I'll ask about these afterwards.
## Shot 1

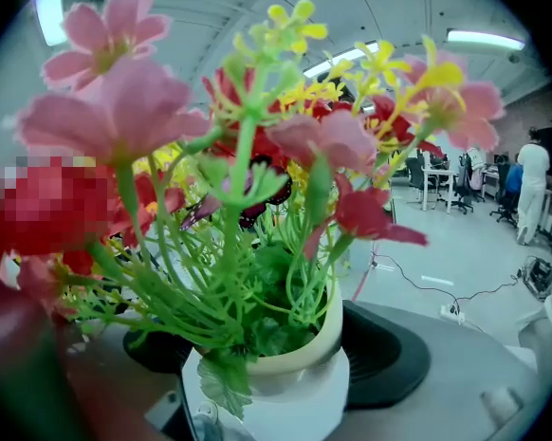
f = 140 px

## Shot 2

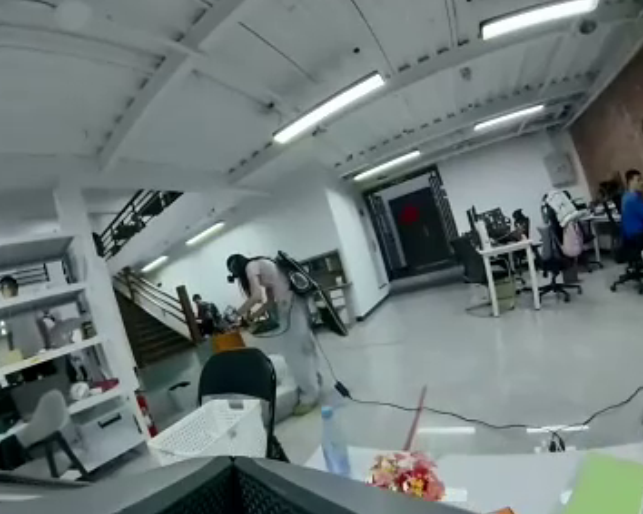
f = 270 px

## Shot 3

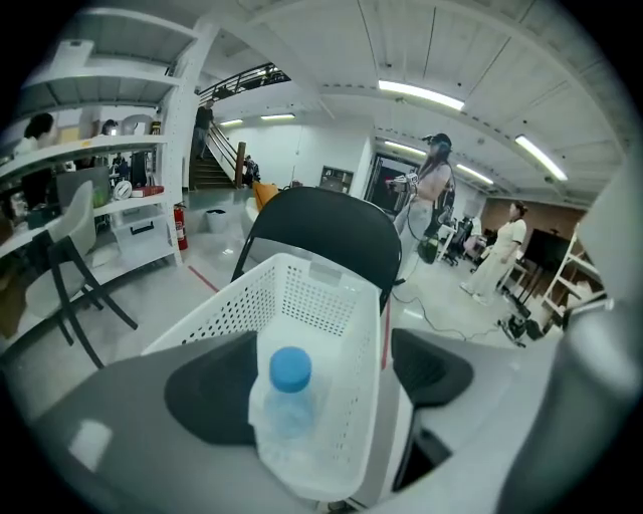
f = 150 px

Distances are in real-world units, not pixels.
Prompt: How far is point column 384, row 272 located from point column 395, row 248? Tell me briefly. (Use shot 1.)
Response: Somewhere around 46.6 cm.

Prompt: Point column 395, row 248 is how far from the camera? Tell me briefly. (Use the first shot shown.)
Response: 130.4 cm from the camera.

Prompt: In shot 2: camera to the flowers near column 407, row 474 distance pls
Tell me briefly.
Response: Roughly 41.9 cm from the viewpoint.

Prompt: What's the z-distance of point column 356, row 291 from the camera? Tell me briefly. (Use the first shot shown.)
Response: I'd say 95.3 cm.

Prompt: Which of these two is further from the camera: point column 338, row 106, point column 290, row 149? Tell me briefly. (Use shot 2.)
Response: Point column 290, row 149 is further.

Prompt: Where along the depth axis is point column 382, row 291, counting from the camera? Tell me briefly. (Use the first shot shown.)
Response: Its depth is about 87.5 cm.

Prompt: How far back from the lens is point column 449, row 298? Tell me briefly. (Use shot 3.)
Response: Its depth is about 158.0 cm.

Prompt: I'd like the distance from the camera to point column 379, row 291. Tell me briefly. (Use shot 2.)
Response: 579.9 cm.

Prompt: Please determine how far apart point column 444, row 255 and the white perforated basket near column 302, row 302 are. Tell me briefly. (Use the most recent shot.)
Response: Straight line: 394.9 cm.

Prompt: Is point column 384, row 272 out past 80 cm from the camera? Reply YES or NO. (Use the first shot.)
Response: YES.

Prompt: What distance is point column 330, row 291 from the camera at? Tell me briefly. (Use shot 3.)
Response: Maybe 36.7 cm.

